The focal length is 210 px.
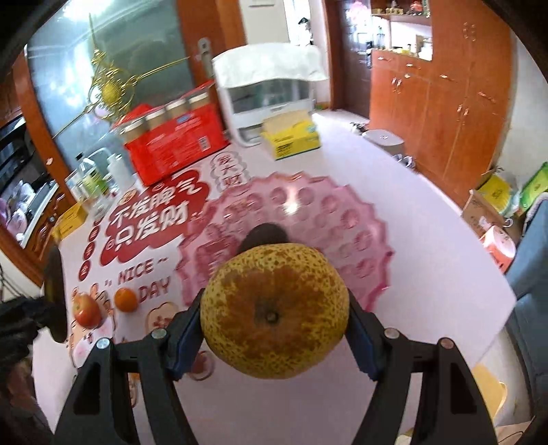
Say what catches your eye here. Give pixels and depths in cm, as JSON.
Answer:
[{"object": "speckled yellow-brown pear", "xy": [274, 310], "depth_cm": 7.5}]

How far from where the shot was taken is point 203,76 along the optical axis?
20.12 inches

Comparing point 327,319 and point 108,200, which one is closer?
point 327,319

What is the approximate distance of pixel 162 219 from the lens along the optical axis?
16.51 inches

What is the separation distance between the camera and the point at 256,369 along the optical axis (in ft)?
0.233

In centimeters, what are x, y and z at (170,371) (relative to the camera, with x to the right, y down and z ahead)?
(-3.7, 4.8, 5.6)

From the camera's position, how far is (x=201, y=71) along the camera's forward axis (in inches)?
19.42

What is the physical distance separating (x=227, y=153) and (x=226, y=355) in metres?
0.586

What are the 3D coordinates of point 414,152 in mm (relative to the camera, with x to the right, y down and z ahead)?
(1277, -759, 1496)

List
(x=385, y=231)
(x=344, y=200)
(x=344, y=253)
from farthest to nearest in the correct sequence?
(x=344, y=200) > (x=344, y=253) > (x=385, y=231)

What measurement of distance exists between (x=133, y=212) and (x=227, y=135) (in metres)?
0.392

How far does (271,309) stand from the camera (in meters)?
0.075

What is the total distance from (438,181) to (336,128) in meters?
1.440

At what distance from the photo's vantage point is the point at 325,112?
2687 millimetres

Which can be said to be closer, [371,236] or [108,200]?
[371,236]

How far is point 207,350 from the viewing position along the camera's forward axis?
239 millimetres

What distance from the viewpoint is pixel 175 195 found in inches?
18.57

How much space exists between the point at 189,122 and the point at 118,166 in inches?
10.84
